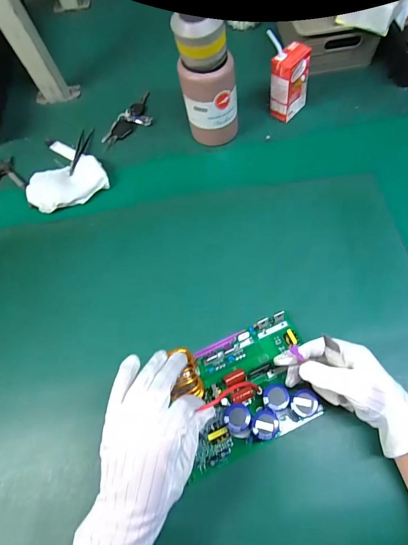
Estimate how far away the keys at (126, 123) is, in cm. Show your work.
Endpoints: (101, 141), (146, 105)
Physical span ≈ 11.3 cm
Apparent span = sqrt((146 - 101)^2 + (141 - 105)^2) = 58 px
Focal length ≈ 330 px
Depth = focal length * physical span / apparent span = 330 * 11.3 / 58 = 64.3 cm
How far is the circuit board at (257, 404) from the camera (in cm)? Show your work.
Endpoints: (173, 389), (299, 343)
Physical span ≈ 16.1 cm
Apparent span = sqrt((299 - 173)^2 + (389 - 343)^2) = 134 px
Depth = focal length * physical span / apparent span = 330 * 16.1 / 134 = 39.6 cm
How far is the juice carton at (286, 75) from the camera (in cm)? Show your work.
Endpoints: (272, 30), (275, 118)
Physical span ≈ 15.5 cm
Apparent span = sqrt((275 - 272)^2 + (118 - 30)^2) = 88 px
Depth = focal length * physical span / apparent span = 330 * 15.5 / 88 = 58.1 cm
